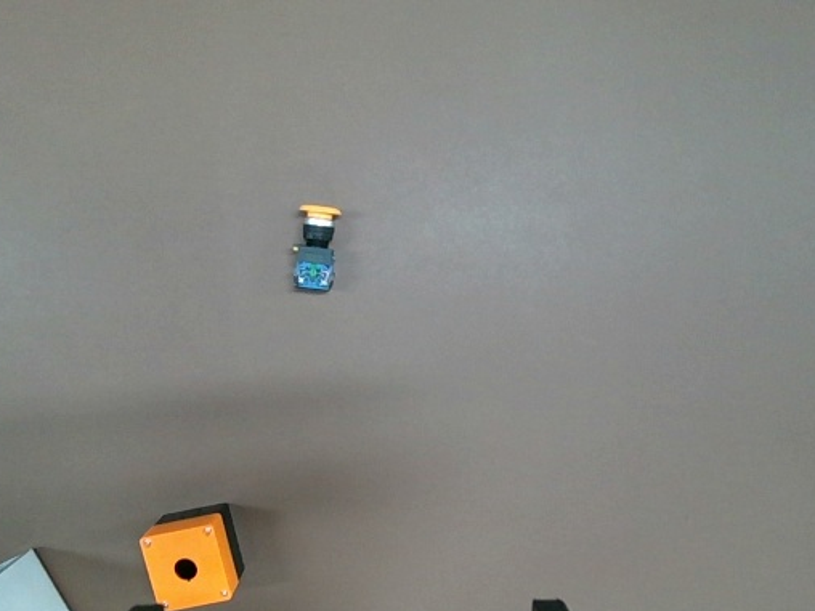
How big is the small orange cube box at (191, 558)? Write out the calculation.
Real span ≈ 8.6 cm
Edge pixels: (146, 567), (237, 549)
Apparent span = √((237 - 146)² + (567 - 549)²) = 93 px
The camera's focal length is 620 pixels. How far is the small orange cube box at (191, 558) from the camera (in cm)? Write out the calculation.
Distance from the camera = focal length × real span / apparent span = 620 × 8.6 / 93 = 57.3 cm
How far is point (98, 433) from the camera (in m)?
0.625
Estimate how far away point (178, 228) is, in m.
0.595
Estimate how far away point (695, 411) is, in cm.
62.8
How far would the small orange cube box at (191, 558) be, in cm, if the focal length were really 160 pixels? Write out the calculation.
Distance from the camera = focal length × real span / apparent span = 160 × 8.6 / 93 = 14.8 cm
